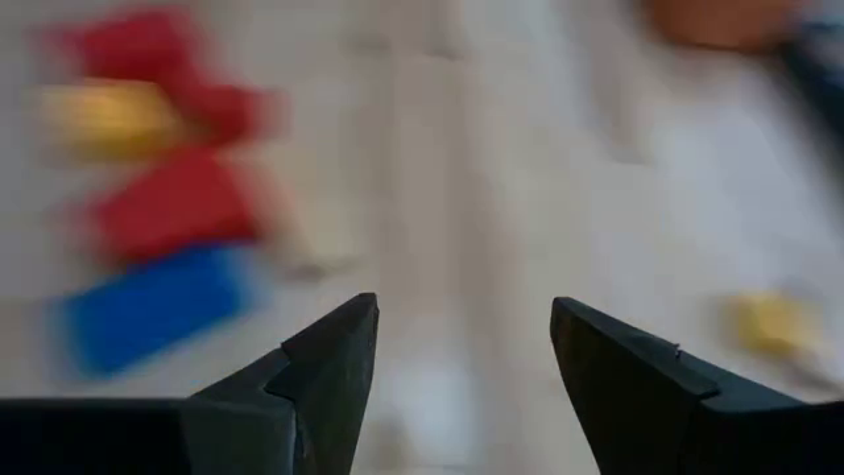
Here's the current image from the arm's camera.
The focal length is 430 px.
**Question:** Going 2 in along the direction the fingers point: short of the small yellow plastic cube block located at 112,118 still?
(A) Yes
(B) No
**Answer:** (A)

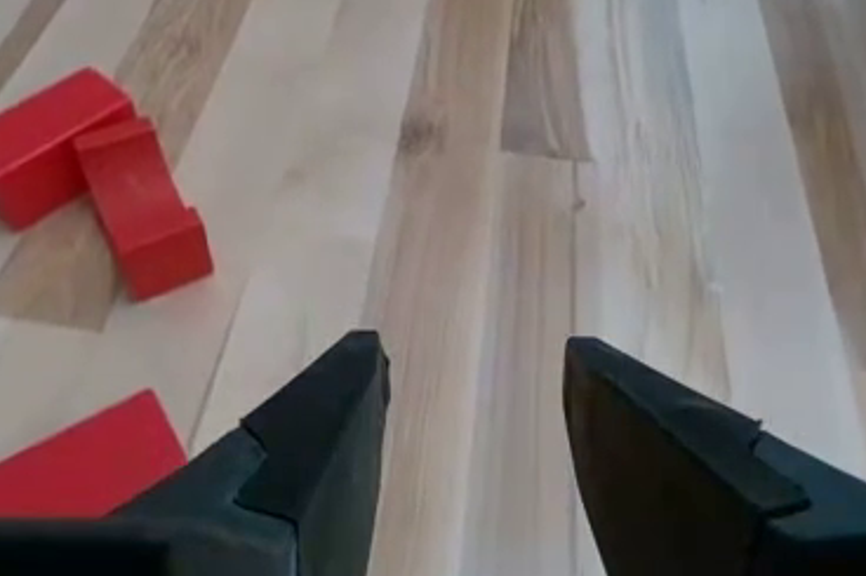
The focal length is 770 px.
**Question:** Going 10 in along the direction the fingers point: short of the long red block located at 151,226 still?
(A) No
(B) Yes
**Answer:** (A)

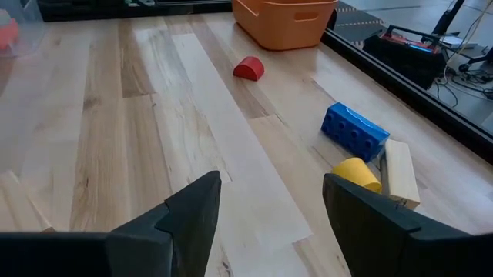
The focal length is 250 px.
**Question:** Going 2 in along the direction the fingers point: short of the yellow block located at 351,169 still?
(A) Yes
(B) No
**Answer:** (A)

